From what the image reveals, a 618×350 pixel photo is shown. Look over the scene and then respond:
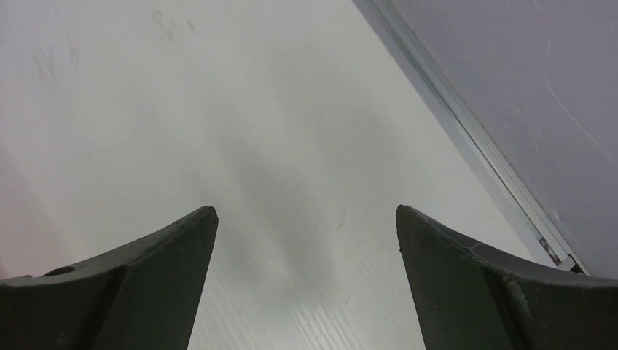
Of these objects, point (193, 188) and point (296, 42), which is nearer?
point (193, 188)

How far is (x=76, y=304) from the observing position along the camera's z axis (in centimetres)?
6.1

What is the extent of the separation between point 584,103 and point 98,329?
0.354m

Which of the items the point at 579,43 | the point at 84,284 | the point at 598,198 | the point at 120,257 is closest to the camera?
the point at 84,284

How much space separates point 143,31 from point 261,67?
100 millimetres

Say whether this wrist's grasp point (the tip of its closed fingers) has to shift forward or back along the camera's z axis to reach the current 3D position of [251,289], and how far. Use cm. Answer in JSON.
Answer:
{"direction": "forward", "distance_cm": 7.4}

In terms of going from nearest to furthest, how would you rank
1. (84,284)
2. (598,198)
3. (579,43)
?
(84,284), (579,43), (598,198)

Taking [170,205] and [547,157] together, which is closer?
[170,205]

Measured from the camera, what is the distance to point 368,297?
0.238 m

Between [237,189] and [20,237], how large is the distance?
14.2cm

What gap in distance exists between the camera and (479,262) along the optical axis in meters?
0.081

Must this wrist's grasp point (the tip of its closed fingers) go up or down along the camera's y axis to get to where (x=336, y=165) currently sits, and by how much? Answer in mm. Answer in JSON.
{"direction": "up", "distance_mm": 25}

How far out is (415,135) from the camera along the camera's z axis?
0.282m

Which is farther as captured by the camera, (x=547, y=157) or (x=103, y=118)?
(x=547, y=157)

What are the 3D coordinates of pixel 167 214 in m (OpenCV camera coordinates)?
(-0.101, 0.028, 0.225)

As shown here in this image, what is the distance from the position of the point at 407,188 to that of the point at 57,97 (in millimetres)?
281

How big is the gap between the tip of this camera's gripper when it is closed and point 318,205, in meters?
0.100

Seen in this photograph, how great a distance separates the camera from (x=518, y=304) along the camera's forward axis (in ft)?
0.206

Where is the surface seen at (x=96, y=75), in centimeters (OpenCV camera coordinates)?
(-16.3, -7.8, 24.1)

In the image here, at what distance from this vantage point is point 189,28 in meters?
0.266

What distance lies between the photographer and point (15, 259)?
0.201 metres

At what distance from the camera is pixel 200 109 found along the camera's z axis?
9.83 inches

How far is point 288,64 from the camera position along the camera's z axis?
0.904 feet

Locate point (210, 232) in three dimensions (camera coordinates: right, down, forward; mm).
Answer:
(-43, 25, 141)

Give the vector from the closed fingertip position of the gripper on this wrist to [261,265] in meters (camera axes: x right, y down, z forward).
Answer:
(-0.031, 0.048, 0.080)

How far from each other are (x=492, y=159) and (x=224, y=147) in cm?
26.0

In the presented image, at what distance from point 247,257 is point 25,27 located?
0.245 m
